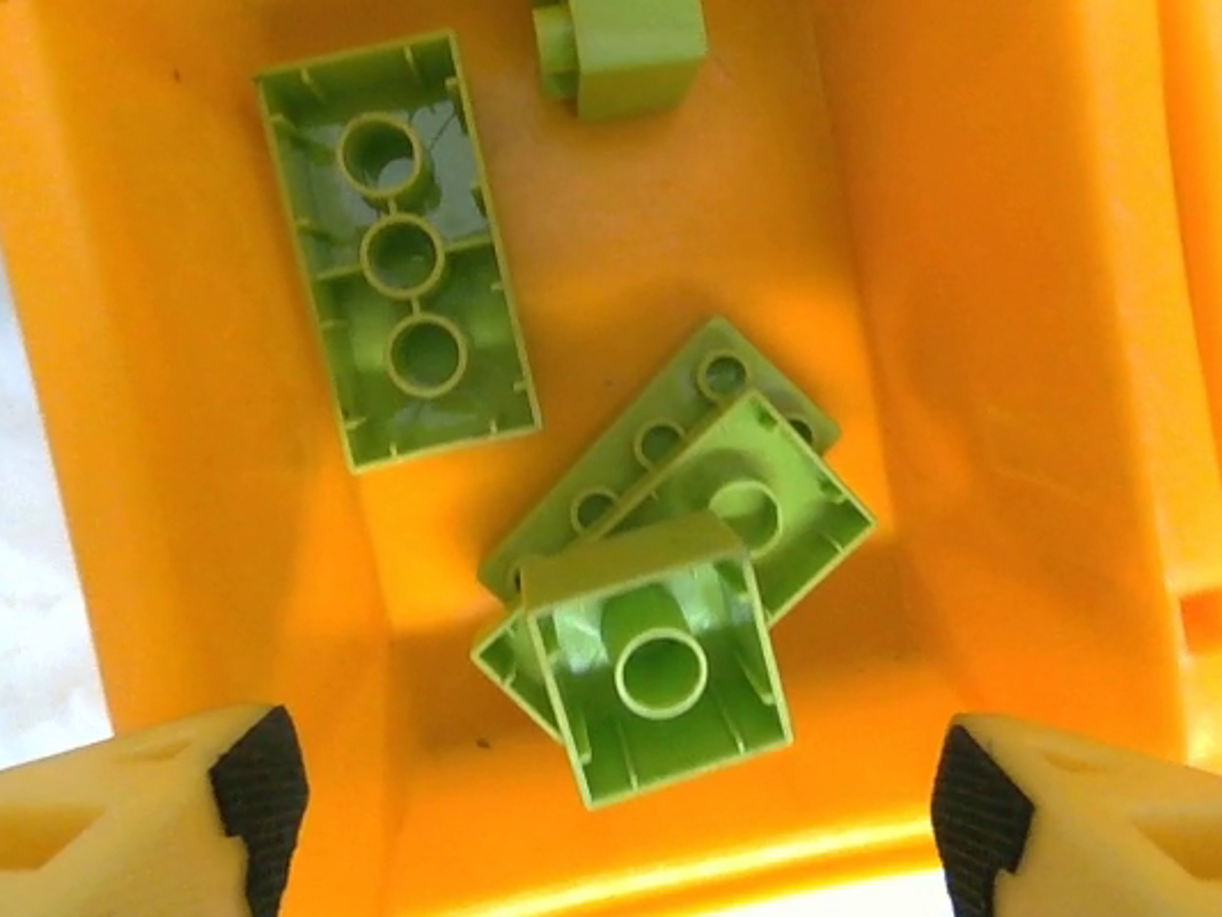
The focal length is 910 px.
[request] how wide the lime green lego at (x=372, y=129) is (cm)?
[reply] 3.1
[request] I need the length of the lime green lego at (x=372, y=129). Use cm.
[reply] 6.2
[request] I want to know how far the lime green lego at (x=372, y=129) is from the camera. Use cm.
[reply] 13.9
